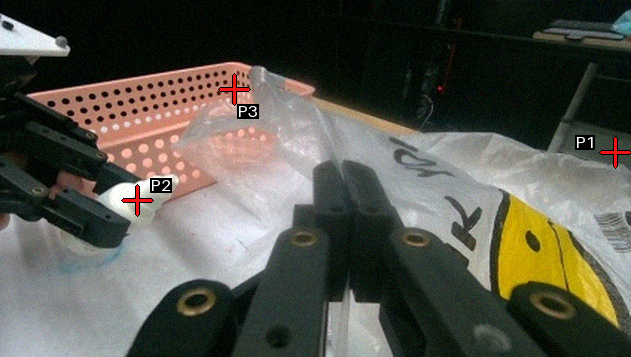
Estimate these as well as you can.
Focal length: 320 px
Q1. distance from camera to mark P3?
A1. 55.8 cm

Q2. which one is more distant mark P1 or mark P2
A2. mark P1

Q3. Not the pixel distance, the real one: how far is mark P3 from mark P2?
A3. 40.3 cm

